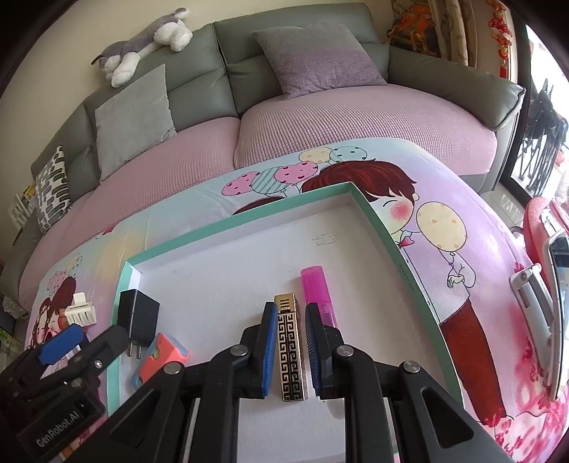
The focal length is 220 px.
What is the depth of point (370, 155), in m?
0.287
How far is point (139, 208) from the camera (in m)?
0.394
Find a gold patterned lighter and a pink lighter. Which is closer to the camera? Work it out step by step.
Gold patterned lighter: at (293, 381), depth ≈ 12.6 cm
Pink lighter: at (315, 286), depth ≈ 17.5 cm
Compare the depths: 12.6 < 17.5
Answer: gold patterned lighter
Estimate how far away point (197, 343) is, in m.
0.176
